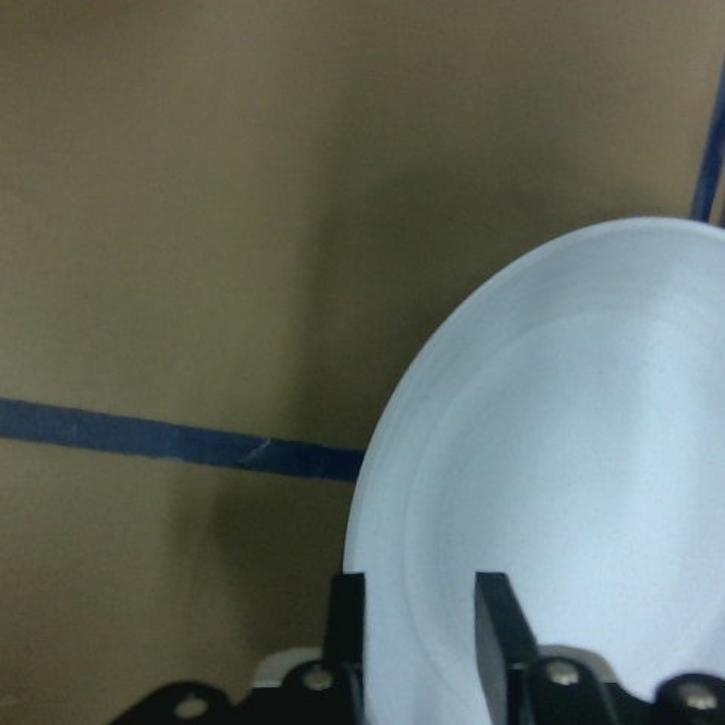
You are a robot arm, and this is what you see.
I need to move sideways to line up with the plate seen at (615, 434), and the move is 7 centimeters right.
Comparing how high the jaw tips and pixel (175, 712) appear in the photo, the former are higher.
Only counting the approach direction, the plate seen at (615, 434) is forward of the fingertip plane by 8 centimeters.
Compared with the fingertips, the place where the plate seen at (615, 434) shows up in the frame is higher.
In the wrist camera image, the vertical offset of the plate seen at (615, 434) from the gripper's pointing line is 3 centimeters up.
